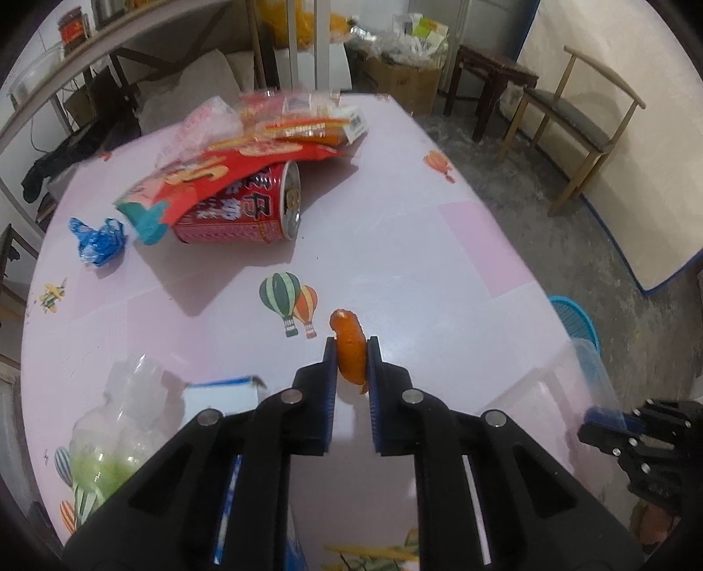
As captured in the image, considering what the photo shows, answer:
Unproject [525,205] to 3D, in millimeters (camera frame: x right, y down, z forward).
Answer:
(725, -319, 935)

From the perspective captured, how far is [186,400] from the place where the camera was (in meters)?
0.118

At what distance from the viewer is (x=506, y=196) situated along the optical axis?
94.7 cm

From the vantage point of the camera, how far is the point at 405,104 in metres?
1.132

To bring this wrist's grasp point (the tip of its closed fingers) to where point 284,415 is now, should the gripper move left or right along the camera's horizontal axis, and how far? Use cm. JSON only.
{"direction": "left", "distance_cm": 2.0}

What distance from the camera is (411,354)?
0.565 ft

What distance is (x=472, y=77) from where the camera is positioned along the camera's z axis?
45.42 inches

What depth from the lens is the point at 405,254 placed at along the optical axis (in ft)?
0.687

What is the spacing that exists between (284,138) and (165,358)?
197mm

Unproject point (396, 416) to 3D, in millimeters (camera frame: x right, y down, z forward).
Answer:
(13, 41, 74)

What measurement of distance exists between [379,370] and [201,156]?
0.688 ft

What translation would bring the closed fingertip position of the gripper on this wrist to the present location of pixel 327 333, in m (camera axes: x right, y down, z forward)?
(-0.017, 0.000, 0.047)

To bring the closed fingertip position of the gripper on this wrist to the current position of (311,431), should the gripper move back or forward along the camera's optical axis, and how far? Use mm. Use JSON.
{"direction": "back", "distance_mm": 64}

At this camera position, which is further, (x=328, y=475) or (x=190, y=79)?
(x=190, y=79)

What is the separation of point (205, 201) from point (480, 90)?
185.0 cm

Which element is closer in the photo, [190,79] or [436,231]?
[436,231]

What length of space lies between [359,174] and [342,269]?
0.361 ft

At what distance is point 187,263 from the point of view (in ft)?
0.649

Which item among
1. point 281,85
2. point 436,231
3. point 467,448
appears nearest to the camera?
point 467,448

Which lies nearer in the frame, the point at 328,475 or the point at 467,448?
the point at 467,448

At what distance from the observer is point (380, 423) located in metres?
0.071

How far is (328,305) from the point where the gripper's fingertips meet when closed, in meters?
0.061

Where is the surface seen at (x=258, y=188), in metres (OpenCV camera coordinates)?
(-0.060, -0.059, 0.156)

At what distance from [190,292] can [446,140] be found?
1.273 metres

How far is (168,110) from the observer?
26.46 inches

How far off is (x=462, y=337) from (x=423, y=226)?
0.327 feet

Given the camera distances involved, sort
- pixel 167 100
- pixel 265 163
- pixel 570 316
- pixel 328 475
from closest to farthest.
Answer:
pixel 328 475
pixel 265 163
pixel 570 316
pixel 167 100
